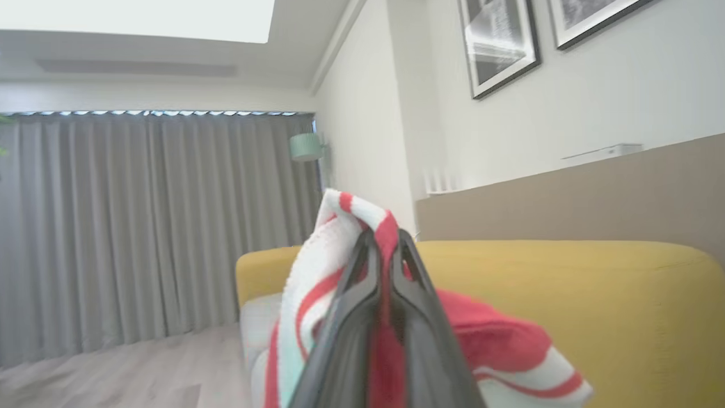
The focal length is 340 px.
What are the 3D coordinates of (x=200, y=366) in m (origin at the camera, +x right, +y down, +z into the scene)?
(-1.028, 1.035, 2.167)

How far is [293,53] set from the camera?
10.056 feet

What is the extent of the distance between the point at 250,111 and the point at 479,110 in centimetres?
256.3

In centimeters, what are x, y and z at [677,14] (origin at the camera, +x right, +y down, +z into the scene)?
(87.8, -53.1, 87.0)

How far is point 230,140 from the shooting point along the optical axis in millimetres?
3443

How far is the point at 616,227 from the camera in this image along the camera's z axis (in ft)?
2.866

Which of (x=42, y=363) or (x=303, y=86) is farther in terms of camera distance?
(x=303, y=86)

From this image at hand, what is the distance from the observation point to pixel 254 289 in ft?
8.529

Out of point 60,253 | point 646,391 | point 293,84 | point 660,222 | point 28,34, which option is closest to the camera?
point 646,391

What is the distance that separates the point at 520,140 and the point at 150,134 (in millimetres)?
3187

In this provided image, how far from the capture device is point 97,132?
3.063 m

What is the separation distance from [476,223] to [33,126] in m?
3.659

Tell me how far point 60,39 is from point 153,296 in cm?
211.1

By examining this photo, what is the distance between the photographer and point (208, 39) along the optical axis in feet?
9.005

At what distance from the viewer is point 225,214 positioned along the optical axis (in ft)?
10.960

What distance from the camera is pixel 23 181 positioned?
2.829 metres

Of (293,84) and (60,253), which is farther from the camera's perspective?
(293,84)
